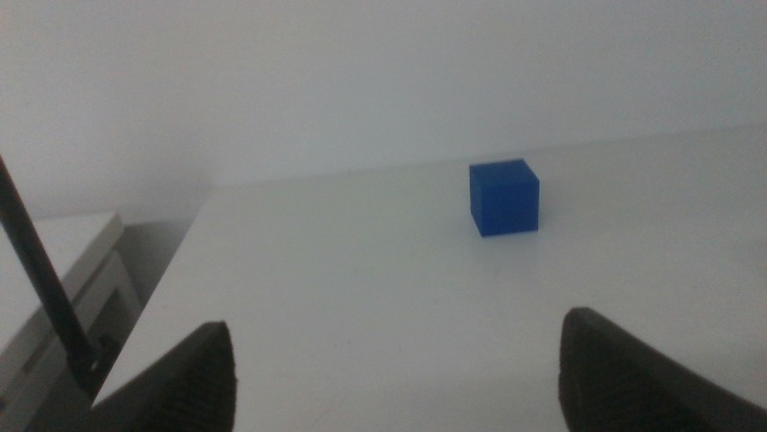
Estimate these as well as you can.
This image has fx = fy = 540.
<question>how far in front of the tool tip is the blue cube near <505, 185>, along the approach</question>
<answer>About 33.9 centimeters.</answer>
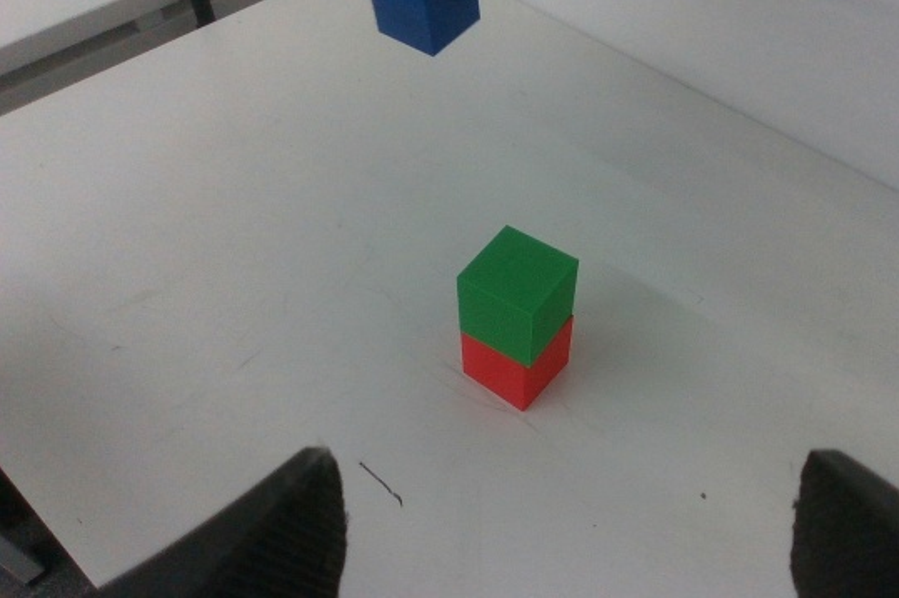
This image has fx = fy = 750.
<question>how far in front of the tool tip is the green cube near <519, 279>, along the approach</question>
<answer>About 29.1 centimeters.</answer>
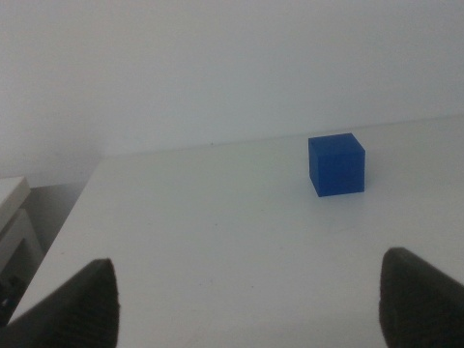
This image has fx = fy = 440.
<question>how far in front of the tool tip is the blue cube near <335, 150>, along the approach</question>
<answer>About 34.8 centimeters.</answer>
